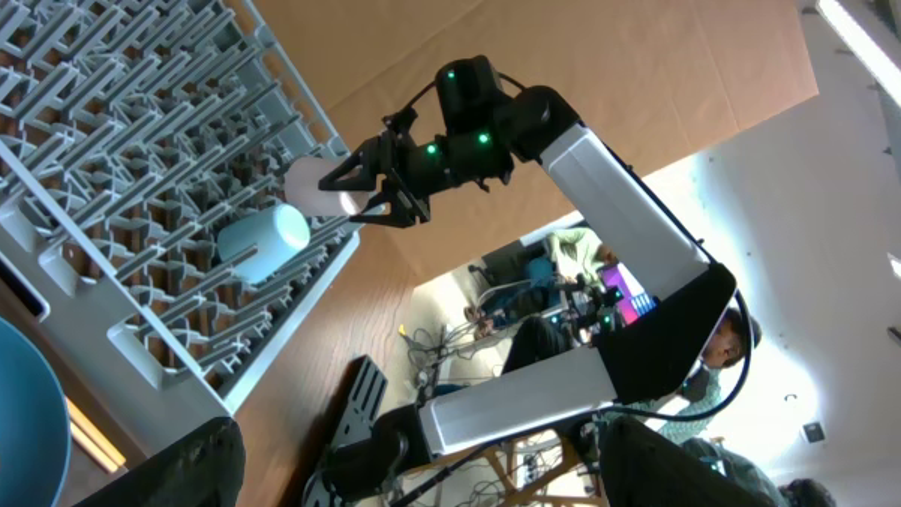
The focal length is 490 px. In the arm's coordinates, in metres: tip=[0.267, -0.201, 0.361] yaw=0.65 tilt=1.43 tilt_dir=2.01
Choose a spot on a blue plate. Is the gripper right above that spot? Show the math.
Blue plate: pixel (3, 398)
Where the gripper would land: below the image
Error right in the image ~ -0.001 m
Error up in the image ~ 0.142 m
Image right, in the arm's axes = (cos(yaw), sin(yaw)) = (cos(0.65), sin(0.65)) = (0.796, 0.605)
Image up, in the arm's axes = (-sin(yaw), cos(yaw)) = (-0.605, 0.796)
Move = error right * image right + error up * image up = -0.001 * (0.796, 0.605) + 0.142 * (-0.605, 0.796) = (-0.087, 0.112) m
New position = tip + move = (0.267, -0.201) + (-0.087, 0.112) = (0.180, -0.089) m
Length of the move = sqrt((-0.087)**2 + 0.112**2) = 0.142 m
Lined up (within 0.02 m)? 0.142 >= 0.02, so no
